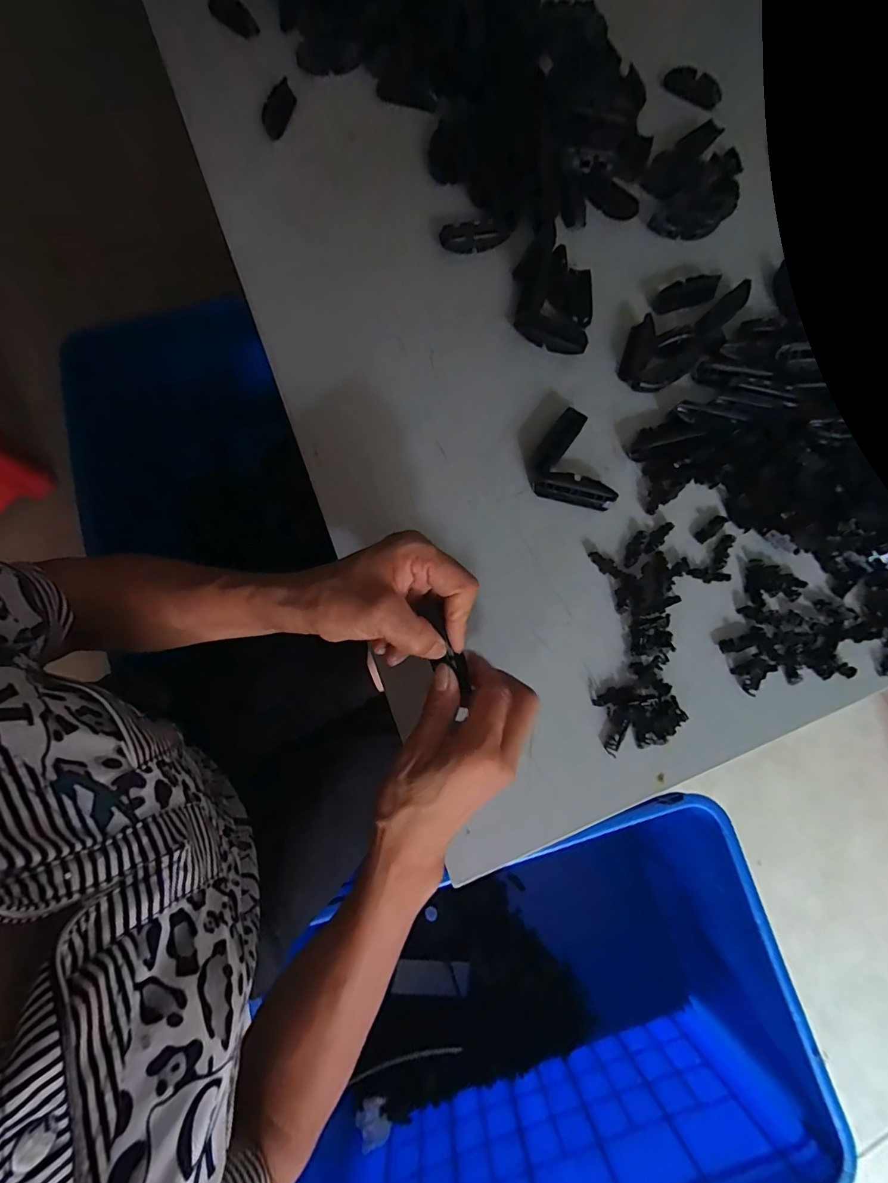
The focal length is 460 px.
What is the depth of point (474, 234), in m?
0.46
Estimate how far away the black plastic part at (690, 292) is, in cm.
46.4
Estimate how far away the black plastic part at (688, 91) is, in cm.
53.4
